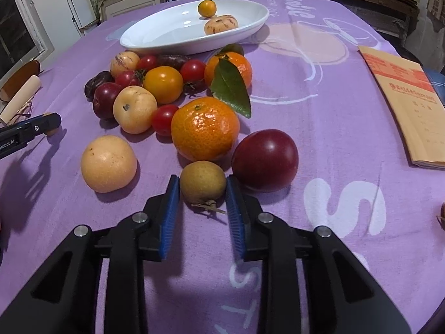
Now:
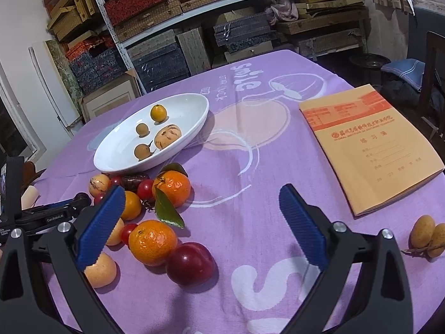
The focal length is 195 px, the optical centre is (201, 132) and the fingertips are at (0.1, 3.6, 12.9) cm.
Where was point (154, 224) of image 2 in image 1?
[216, 102]
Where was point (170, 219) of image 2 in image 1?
[234, 102]
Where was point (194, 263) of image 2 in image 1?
[287, 155]
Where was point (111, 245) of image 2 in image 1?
[132, 133]
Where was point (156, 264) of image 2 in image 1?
[211, 158]
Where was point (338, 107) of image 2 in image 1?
[394, 66]
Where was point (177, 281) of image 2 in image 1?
[247, 181]
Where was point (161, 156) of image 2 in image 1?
[213, 40]
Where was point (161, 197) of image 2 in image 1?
[228, 72]
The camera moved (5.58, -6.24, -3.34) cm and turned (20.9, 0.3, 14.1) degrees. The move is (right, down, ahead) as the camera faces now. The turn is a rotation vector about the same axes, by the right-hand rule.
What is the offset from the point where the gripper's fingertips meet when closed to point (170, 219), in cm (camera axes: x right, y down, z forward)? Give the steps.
Same point in image 1: (234, 102)
Lens distortion: small
With the camera's turn undone = (234, 102) rotated by (-20.9, -0.3, -14.1) degrees = (234, 166)
Shift in x = 234 - 170 = 64 px
Pixels from centre = 234 - 201 = 33 px
Depth = (focal length * move right - pixels from centre * move ahead) / shift = (195 * 5.58 - 33 * (-3.34)) / 64 = (1088.1 - (-110.22)) / 64 = 1198.32 / 64 = 18.7 cm
Right of the camera ~ -3.2 cm
Down from the camera ~ 9.1 cm
Offset = (right, down, depth) - fingertips = (-3.2, 9.1, 18.7) - (0.1, 3.6, 12.9) = (-3.3, 5.5, 5.8) cm
Is that point where the fingertips would close? no
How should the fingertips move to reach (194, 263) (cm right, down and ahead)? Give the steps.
Same point in image 1: (287, 155)
Lens distortion: noticeable, but triangulation still works here
With the camera's turn undone = (287, 155) rotated by (-20.9, -0.3, -14.1) degrees = (307, 208)
Shift in x = 307 - 194 = 113 px
Pixels from centre = 307 - 201 = 106 px
Depth = (focal length * move right - pixels from centre * move ahead) / shift = (195 * 5.58 - 106 * (-3.34)) / 113 = (1088.1 - (-354.04)) / 113 = 1442.14 / 113 = 12.8 cm
Right of the camera ~ -0.6 cm
Down from the camera ~ 10.2 cm
Offset = (right, down, depth) - fingertips = (-0.6, 10.2, 12.8) - (0.1, 3.6, 12.9) = (-0.7, 6.6, -0.1) cm
Is that point where the fingertips would close? no
